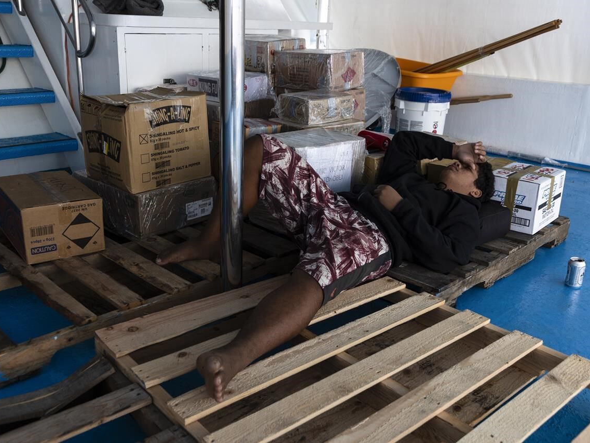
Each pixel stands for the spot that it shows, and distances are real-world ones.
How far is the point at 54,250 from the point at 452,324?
1.68m

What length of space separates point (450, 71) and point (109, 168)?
3935 mm

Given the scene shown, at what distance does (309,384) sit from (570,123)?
446 centimetres

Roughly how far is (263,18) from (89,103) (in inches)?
110

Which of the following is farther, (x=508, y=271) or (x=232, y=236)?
(x=508, y=271)

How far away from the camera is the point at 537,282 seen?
2.81 meters

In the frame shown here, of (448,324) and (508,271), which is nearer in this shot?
(448,324)

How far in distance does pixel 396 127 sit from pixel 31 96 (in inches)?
115

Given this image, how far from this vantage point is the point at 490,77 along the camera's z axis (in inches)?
227

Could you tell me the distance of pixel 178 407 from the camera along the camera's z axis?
1.50 metres

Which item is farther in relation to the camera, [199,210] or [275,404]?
[199,210]

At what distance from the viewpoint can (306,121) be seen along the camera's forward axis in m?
3.31

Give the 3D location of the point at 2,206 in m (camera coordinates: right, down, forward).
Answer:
(-1.36, -0.07, 2.64)

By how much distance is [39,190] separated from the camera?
254 cm

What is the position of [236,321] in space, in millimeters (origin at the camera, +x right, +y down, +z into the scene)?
(-215, 368, 2082)

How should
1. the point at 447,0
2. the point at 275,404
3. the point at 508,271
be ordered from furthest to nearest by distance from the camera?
the point at 447,0
the point at 508,271
the point at 275,404

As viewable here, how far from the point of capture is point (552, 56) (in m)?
5.36

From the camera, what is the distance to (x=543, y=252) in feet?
10.5

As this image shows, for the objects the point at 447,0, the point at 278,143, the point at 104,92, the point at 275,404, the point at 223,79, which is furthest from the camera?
the point at 447,0

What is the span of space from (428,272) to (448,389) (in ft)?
2.82

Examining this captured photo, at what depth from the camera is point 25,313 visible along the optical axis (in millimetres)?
2276

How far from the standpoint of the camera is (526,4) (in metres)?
5.38

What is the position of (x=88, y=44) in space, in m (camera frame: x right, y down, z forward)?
(-1.27, -1.09, 3.51)
